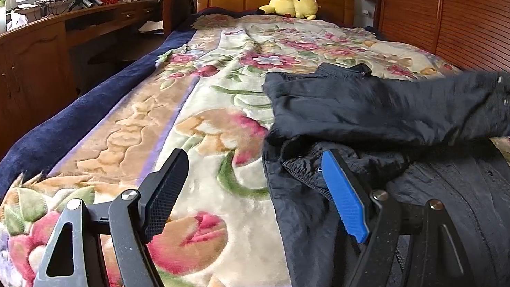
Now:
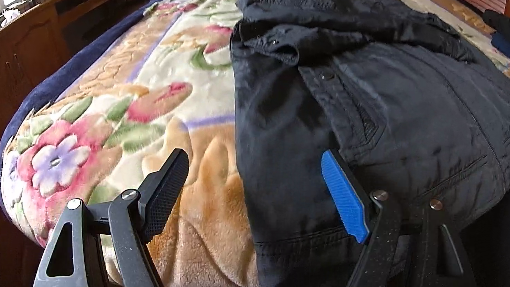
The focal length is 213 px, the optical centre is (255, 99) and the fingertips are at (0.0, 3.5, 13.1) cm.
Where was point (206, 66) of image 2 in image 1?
[237, 190]
